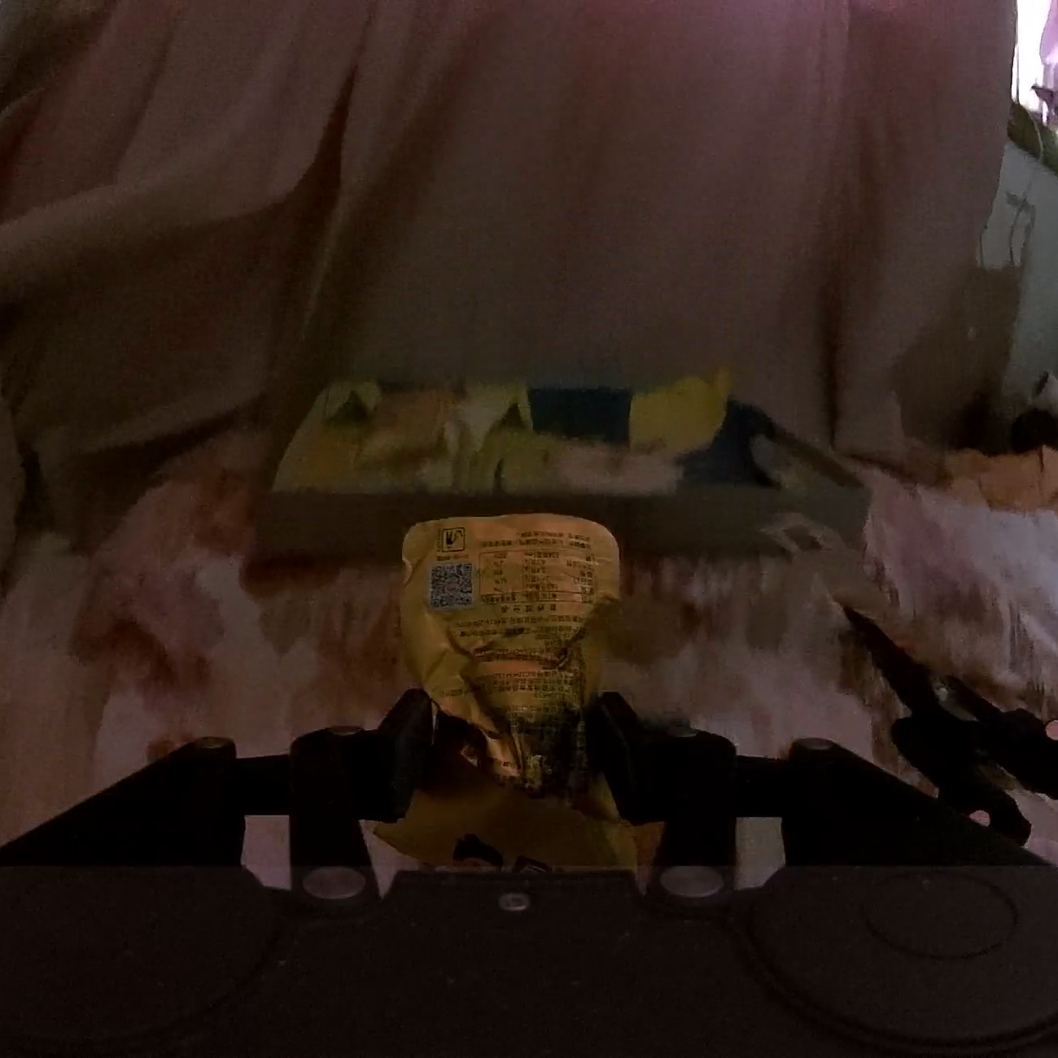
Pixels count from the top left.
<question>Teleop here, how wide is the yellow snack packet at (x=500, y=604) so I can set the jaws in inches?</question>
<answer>~2.0 inches</answer>
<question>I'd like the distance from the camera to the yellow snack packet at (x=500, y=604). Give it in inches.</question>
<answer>~6.3 inches</answer>
